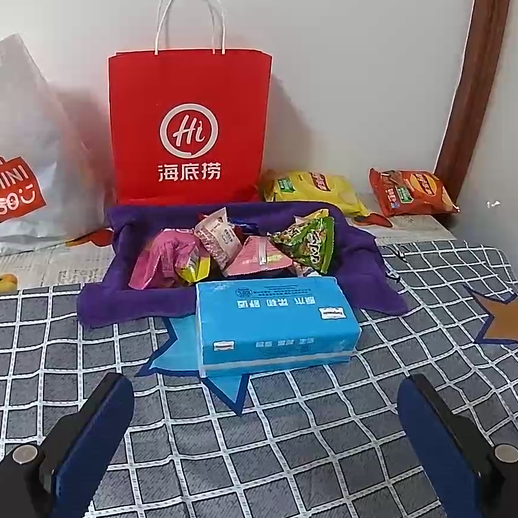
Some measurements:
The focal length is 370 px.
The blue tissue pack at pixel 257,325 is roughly 9.4 cm across.
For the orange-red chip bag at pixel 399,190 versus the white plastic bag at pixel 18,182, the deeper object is the orange-red chip bag.
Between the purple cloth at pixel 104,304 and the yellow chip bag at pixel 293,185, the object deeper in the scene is the yellow chip bag.
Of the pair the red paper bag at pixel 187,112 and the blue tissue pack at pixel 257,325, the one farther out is the red paper bag.
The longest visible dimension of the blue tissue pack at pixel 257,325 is 15.6 cm.
